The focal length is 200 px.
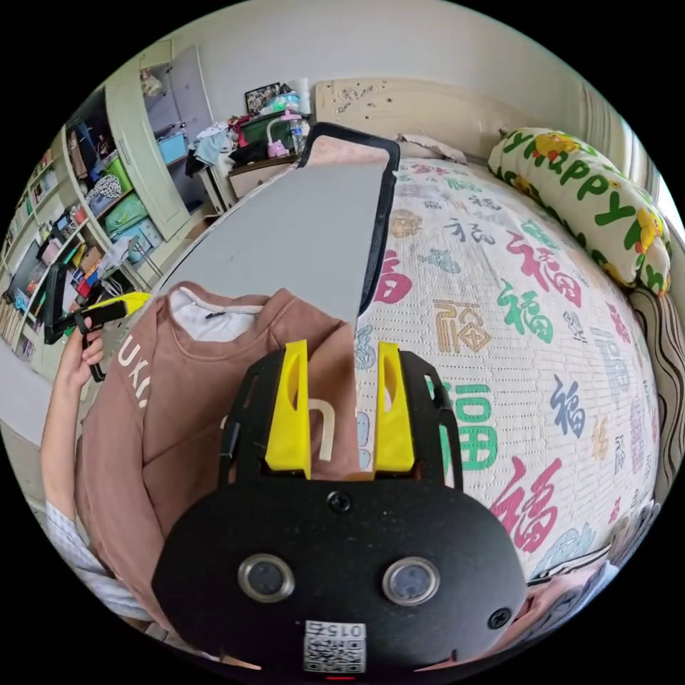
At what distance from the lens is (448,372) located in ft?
0.69

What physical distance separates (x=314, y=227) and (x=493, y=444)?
18.62 inches

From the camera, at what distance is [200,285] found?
0.33 metres

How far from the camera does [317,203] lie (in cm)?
46.6

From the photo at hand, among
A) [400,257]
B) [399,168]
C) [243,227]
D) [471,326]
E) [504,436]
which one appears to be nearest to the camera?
[504,436]

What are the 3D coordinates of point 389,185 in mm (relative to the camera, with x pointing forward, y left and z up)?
(537, -153, 536)

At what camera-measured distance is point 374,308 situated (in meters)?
0.27

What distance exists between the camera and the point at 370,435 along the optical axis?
18.3 centimetres

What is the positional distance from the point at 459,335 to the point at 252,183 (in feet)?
5.52

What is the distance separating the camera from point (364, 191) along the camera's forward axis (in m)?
0.49

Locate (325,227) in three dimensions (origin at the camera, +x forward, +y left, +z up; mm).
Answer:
(380, 38, 247)

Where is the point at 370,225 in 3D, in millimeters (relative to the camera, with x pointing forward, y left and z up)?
(371, -56, 250)

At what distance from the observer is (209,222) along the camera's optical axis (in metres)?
1.43

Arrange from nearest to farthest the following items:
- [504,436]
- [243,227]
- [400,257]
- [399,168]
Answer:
[504,436] < [400,257] < [243,227] < [399,168]

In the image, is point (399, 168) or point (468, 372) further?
point (399, 168)

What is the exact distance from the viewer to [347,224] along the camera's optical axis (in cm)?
38.2

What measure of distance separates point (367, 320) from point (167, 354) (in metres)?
0.30

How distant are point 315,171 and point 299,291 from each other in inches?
32.48

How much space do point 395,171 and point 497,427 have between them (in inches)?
38.57

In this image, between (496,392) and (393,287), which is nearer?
(496,392)

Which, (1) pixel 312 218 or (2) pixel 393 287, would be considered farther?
(1) pixel 312 218

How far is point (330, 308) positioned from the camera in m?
0.26

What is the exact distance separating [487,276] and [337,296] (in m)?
0.26
